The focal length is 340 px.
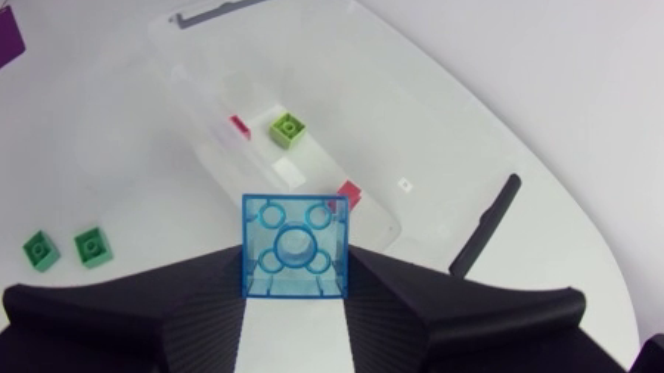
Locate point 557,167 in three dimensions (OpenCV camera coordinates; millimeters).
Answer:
(422, -28, 524)

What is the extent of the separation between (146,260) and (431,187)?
0.295 m

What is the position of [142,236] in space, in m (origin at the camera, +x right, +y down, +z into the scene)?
(-0.193, 0.055, 0.303)

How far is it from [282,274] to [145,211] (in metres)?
0.286

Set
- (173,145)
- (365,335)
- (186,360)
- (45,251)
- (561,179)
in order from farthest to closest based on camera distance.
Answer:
(561,179) > (173,145) > (45,251) > (365,335) > (186,360)

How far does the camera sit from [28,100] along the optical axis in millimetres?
323

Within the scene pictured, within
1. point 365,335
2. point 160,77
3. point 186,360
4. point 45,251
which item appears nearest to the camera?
point 186,360

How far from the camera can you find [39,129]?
12.29 inches

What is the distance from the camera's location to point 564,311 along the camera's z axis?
42 mm

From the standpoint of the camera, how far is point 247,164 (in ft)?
0.596

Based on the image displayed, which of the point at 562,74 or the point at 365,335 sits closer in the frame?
the point at 365,335

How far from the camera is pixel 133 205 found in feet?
1.032

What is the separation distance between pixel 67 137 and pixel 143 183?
0.445 ft

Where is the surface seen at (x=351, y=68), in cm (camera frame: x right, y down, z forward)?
(2.1, -11.7, 32.0)

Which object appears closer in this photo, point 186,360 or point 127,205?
point 186,360

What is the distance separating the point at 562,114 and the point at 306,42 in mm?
442

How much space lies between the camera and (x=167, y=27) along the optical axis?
0.223 meters

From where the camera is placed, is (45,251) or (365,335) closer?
(365,335)

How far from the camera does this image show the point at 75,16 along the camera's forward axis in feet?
1.359

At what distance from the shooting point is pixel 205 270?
70 mm

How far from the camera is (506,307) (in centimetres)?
4.6

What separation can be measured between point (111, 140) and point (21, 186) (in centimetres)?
13.8

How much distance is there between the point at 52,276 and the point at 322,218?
33.3cm
